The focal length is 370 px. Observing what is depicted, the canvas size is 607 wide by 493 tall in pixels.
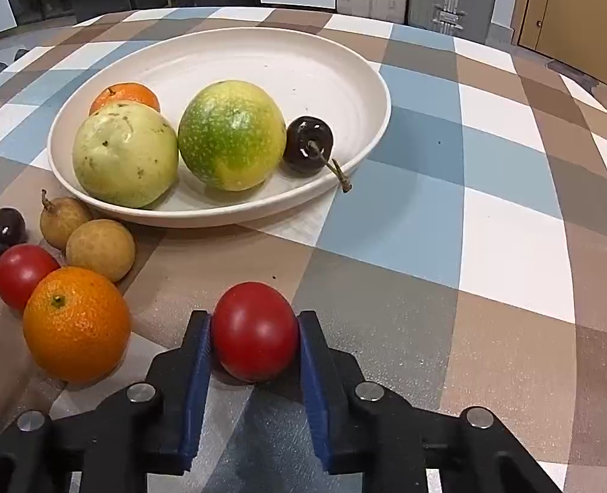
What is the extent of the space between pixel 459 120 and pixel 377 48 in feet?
0.430

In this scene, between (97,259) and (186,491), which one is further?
(97,259)

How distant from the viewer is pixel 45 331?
10.7cm

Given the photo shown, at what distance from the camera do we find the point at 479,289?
168 mm

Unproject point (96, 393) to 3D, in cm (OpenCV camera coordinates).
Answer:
(-8.5, 6.4, 12.9)

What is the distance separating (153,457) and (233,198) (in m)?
0.145

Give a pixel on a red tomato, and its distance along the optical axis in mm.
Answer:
(255, 330), 111 mm

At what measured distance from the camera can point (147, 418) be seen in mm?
70

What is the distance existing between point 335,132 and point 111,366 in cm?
18.5

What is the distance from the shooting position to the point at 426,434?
73mm

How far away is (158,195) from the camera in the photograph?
168 mm

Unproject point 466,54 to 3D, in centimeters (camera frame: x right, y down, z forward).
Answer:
(18.6, -20.5, 33.8)

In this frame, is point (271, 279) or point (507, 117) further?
point (507, 117)

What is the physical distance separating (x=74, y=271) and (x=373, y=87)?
8.15 inches

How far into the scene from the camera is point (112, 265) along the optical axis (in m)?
0.145

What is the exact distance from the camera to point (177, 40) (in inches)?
10.62

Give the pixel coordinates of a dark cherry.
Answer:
(309, 145)

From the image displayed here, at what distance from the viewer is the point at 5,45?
206.3cm

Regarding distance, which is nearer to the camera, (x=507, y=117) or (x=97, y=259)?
(x=97, y=259)
